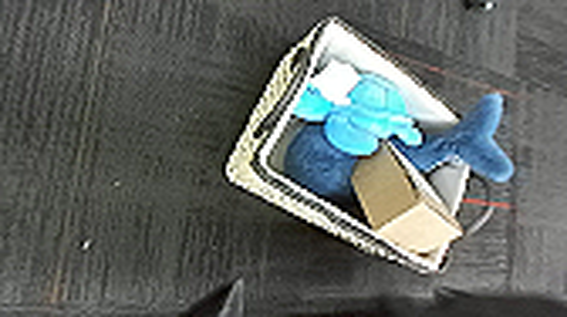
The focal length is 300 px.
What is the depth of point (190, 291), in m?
0.536
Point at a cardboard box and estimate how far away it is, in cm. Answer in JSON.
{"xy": [410, 217], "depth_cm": 43.9}
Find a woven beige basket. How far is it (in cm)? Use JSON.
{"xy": [332, 42], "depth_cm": 49.9}
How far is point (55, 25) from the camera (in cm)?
47.6
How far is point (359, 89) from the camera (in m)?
0.495
